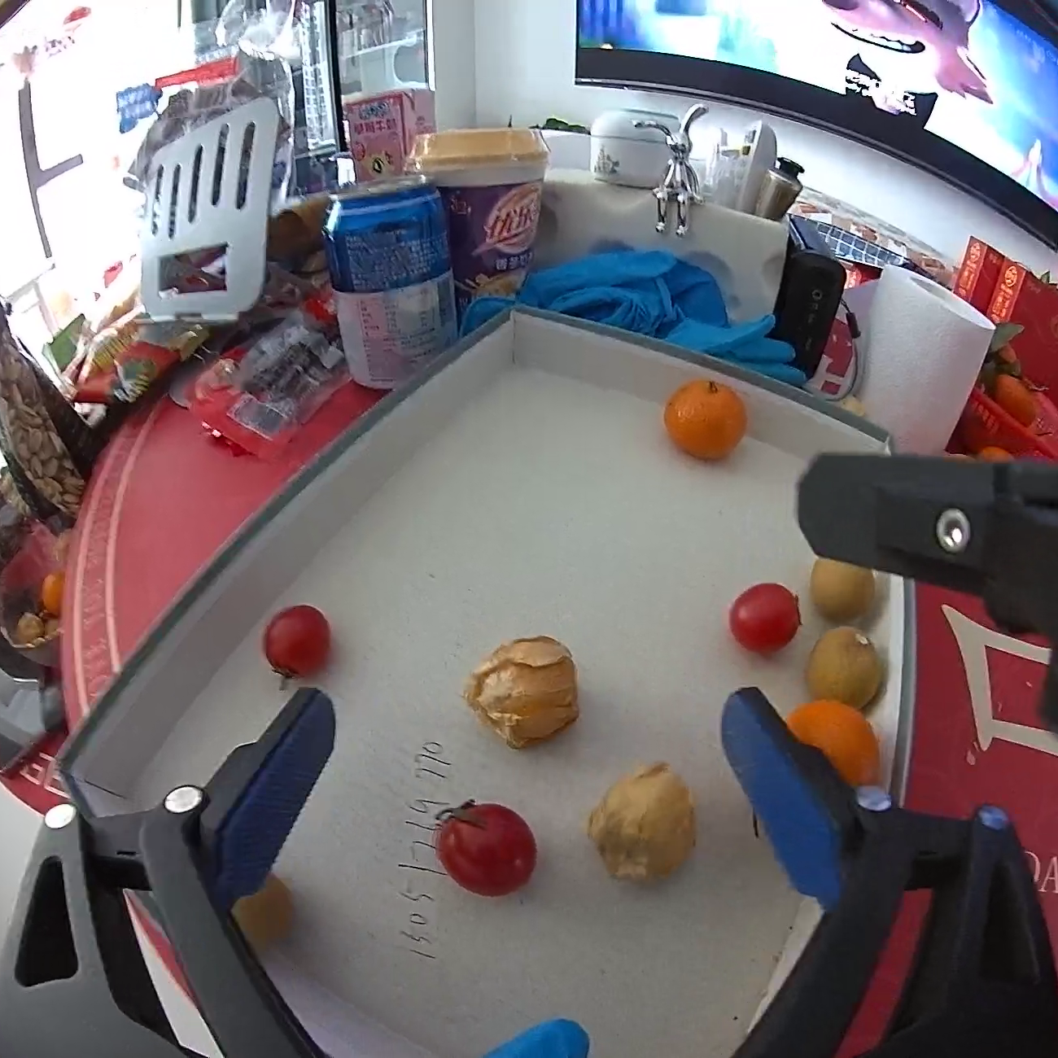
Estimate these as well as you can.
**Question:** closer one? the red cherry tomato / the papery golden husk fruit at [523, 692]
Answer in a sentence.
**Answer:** It looks like the red cherry tomato is nearer.

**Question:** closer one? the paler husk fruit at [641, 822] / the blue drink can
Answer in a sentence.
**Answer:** It looks like the paler husk fruit is nearer.

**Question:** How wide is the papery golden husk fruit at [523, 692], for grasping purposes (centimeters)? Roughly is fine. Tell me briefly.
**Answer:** 3 centimetres

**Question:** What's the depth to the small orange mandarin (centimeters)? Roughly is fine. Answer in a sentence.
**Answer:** It's 10 centimetres away.

